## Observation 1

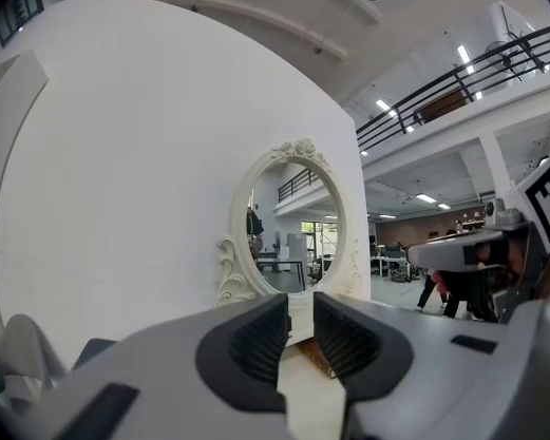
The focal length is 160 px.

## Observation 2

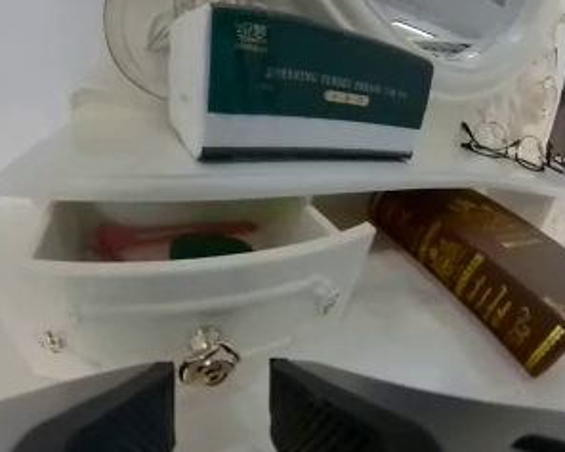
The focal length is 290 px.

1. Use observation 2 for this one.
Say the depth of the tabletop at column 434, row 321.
20.9 cm
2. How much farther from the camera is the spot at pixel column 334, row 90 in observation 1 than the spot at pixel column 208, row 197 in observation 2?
338.3 cm
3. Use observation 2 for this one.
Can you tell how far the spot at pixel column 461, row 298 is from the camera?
22.8 cm
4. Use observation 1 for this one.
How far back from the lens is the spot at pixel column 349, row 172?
80.7 cm
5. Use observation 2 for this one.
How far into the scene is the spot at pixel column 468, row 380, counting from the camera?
16.4 cm
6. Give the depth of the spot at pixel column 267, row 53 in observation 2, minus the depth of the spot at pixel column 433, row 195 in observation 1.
-342.6 cm
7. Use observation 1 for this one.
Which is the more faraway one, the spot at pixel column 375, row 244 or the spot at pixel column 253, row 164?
the spot at pixel column 375, row 244
